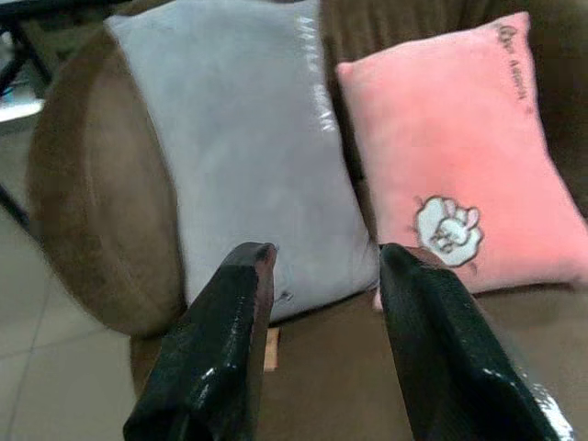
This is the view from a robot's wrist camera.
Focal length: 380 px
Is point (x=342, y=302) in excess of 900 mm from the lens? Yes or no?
no
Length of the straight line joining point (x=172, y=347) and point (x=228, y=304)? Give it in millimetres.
Just about 12 mm.
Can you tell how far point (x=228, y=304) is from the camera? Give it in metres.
Point (x=228, y=304) sits about 0.067 m away.
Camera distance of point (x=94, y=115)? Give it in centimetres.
Estimated at 43.9 cm.
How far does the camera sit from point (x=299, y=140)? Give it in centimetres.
It's about 43.7 cm away.
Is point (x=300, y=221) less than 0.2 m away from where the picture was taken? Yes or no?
no
